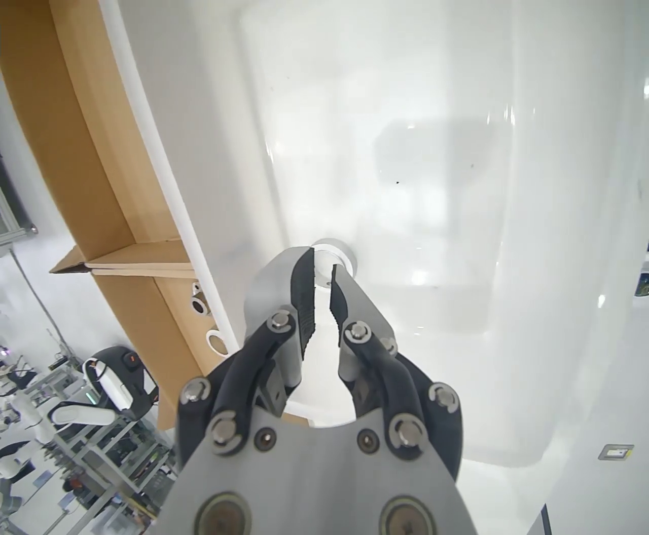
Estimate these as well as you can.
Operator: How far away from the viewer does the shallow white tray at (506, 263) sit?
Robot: Around 169 mm.
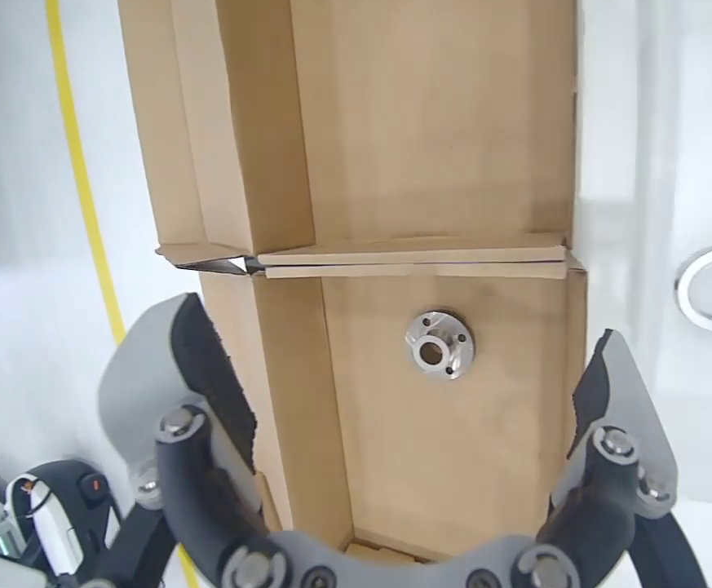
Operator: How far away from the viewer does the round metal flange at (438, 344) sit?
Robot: Around 283 mm.
